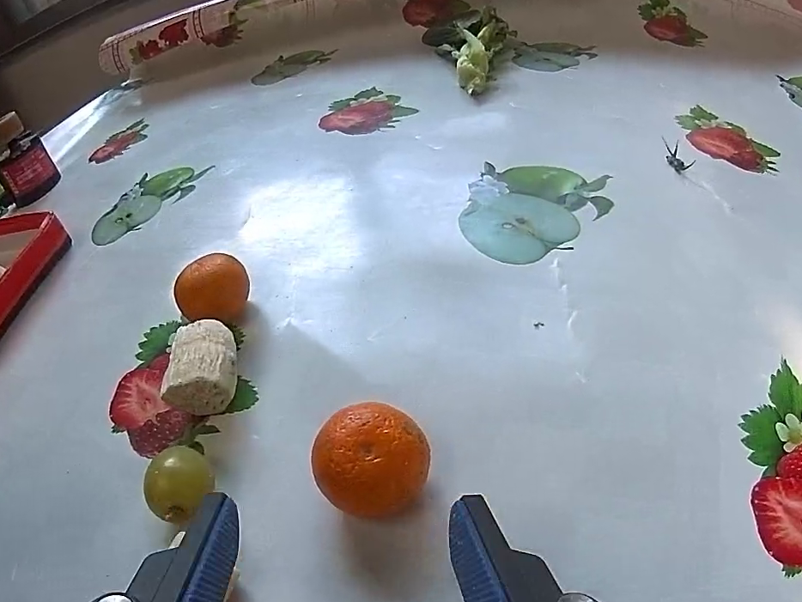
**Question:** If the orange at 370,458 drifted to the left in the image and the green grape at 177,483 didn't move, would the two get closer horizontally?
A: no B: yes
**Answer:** B

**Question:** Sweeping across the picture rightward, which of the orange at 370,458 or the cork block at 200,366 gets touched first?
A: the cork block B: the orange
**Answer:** A

